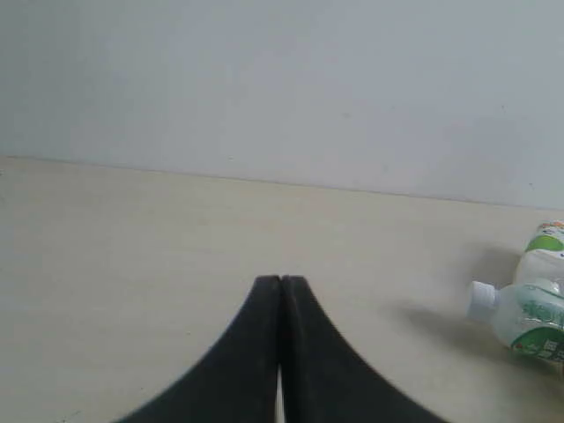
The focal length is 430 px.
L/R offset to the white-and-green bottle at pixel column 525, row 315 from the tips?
Right: 21.0 cm
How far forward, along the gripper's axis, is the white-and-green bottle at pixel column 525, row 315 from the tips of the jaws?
21.6 cm
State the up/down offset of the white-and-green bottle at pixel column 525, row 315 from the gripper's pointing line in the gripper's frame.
Down: 16.1 cm
